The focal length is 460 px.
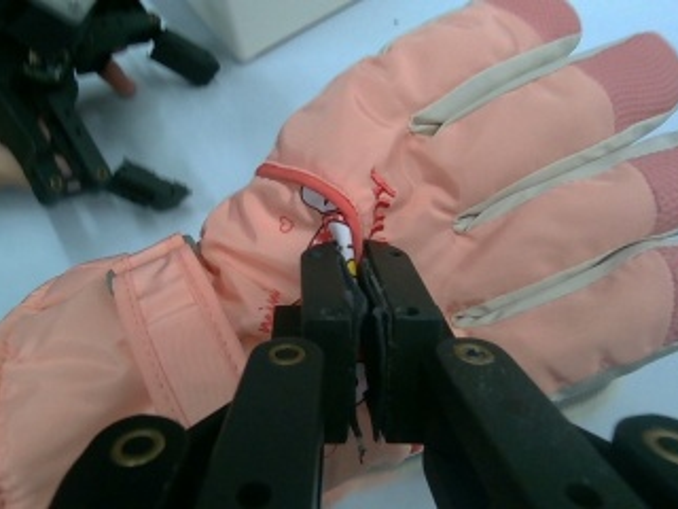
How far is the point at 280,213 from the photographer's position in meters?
0.119

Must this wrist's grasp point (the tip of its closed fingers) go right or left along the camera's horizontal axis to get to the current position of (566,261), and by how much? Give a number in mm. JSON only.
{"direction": "right", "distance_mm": 56}

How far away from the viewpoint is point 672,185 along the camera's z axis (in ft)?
0.409

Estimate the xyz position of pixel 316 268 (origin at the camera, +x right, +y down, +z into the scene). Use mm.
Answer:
(-5, 3, 96)

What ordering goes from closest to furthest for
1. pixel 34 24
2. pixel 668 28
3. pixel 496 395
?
1. pixel 496 395
2. pixel 34 24
3. pixel 668 28

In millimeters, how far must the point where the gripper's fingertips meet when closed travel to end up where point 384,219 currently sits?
23

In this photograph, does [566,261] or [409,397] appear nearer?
[409,397]

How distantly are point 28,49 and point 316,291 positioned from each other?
21.8cm

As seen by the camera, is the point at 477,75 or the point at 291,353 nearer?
the point at 291,353

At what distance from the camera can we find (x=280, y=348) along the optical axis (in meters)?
0.073

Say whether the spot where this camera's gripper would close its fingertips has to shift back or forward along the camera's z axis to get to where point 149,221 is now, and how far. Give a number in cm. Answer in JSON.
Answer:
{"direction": "forward", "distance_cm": 15.1}

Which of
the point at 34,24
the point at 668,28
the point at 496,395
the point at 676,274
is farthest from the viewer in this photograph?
the point at 668,28

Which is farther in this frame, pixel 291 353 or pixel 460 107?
pixel 460 107

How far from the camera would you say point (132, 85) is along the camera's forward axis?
0.301 meters

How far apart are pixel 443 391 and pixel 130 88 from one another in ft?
1.012

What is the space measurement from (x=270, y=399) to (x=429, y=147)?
93mm

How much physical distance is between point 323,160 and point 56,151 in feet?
0.563

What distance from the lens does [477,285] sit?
12.1 centimetres

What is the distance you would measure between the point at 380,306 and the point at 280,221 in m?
0.043

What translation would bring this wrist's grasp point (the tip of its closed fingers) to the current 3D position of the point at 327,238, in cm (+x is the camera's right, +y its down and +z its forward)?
(-0.5, -1.3, 0.3)

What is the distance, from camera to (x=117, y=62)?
0.316m

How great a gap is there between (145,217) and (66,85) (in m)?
0.079

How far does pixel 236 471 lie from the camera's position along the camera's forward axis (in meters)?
0.050

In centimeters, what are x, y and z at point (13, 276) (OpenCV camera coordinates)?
(-18.7, 1.3, 25.2)

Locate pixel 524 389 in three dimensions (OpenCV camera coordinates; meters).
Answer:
(0.025, 0.019, 0.065)

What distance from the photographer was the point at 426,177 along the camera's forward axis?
0.131m

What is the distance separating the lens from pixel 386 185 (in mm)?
125
